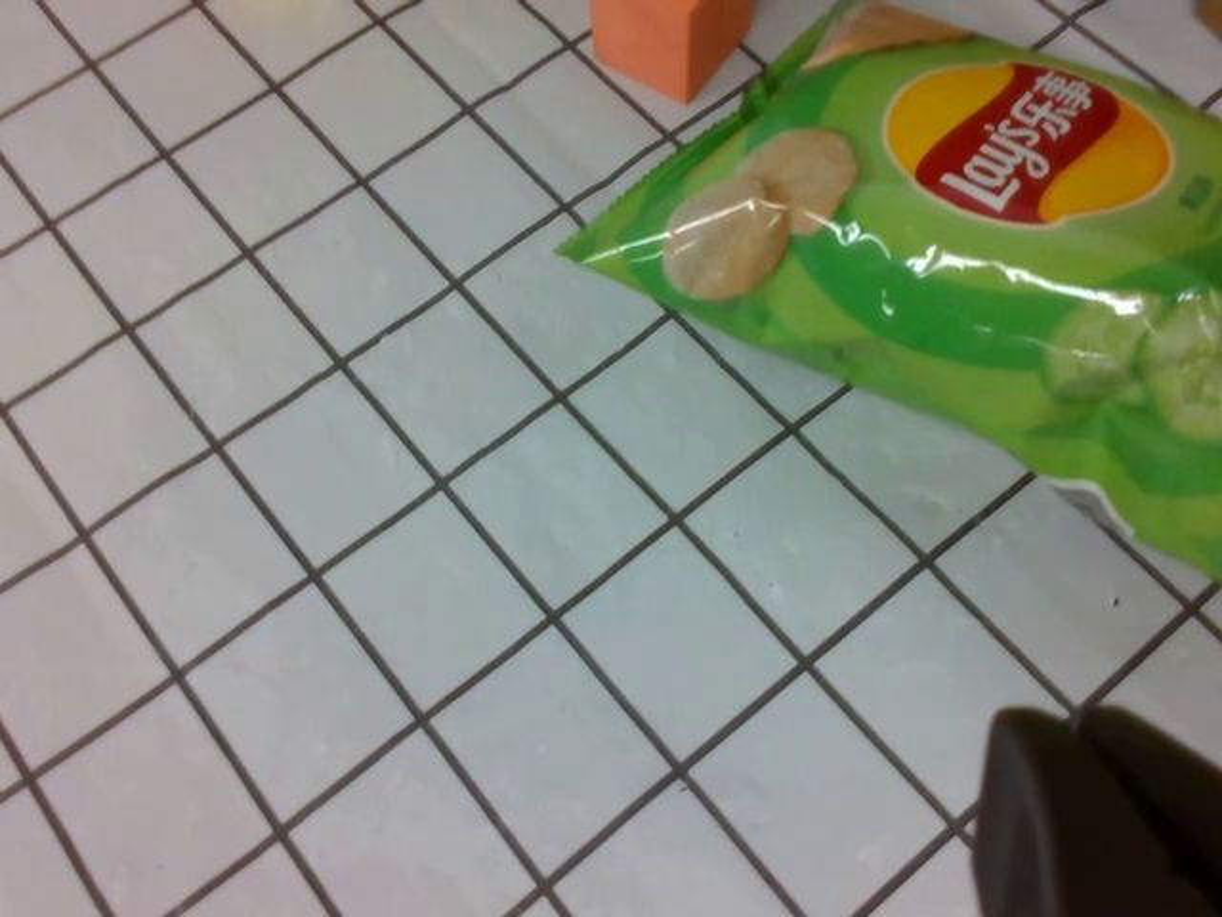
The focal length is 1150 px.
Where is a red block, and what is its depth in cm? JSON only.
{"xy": [669, 42], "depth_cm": 33.6}
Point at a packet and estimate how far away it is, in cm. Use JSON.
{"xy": [969, 224], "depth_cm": 25.1}
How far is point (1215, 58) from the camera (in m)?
0.356
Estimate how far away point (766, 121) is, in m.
0.283
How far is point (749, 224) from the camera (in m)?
0.268
